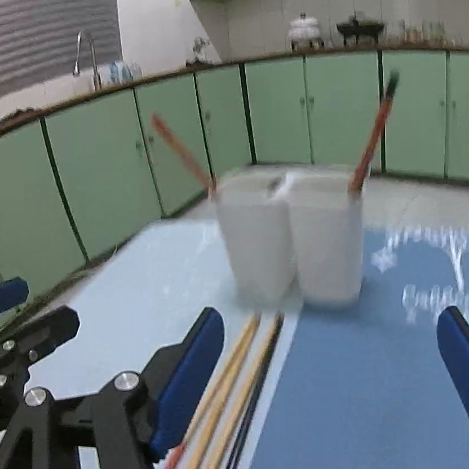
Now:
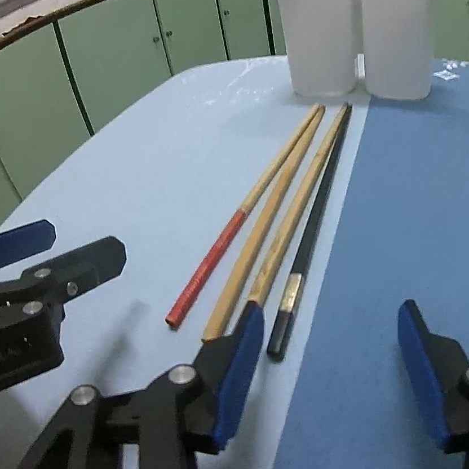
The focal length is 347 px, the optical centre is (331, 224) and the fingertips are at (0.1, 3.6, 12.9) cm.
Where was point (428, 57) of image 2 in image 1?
[357, 261]
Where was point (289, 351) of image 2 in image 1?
out of view
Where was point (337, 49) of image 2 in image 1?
[272, 262]
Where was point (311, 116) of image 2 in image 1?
[245, 333]
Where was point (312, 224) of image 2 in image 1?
[233, 459]
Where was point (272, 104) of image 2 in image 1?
[216, 306]
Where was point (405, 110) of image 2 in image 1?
[332, 321]
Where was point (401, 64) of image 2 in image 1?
[329, 275]
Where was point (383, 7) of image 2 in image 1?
[311, 232]
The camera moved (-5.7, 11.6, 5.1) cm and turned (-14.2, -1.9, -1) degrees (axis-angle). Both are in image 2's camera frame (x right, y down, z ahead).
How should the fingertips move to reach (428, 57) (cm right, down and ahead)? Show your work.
Same point in image 1: (357, 261)
Lens distortion: too large to triangulate
Depth ≈ 29.1 cm
Right of the camera ≈ 9.2 cm
Down from the camera ≈ -15.9 cm
From the fingertips = (right, down, depth) - fingertips = (9.2, -15.9, 29.1) - (0.1, 3.6, 12.9) = (9.1, -19.5, 16.2) cm
Between the fingers? no
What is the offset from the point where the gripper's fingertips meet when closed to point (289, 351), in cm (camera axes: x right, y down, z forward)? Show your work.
Same point in image 1: out of view, so can't triangulate
Depth ≈ 13.4 cm
Right of the camera ≈ -1.7 cm
Down from the camera ≈ 5.2 cm
From the fingertips = (right, down, depth) - fingertips = (-1.7, 5.2, 13.4) - (0.1, 3.6, 12.9) = (-1.8, 1.6, 0.5) cm
Between the fingers? maybe
